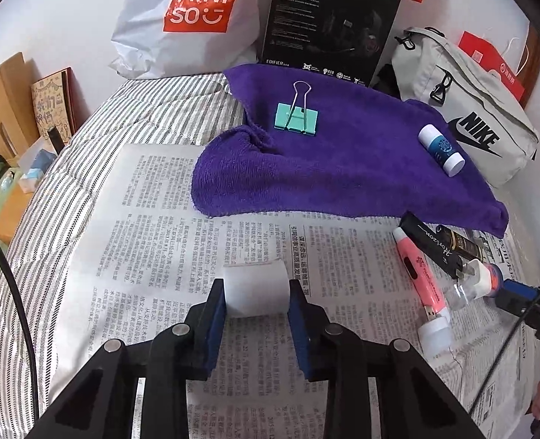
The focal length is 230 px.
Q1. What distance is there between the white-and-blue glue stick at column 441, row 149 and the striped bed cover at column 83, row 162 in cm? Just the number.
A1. 42.4

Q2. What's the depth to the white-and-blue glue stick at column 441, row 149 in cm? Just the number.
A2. 23.9

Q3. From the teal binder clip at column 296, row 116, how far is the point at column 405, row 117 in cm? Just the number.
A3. 21.5

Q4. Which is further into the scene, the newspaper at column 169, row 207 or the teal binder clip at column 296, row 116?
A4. teal binder clip

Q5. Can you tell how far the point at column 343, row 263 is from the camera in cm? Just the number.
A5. 14.9

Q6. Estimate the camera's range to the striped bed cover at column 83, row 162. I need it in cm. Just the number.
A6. 16.4

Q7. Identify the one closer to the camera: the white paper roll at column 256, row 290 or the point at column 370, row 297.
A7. white paper roll at column 256, row 290

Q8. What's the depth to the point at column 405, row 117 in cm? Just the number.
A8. 29.5

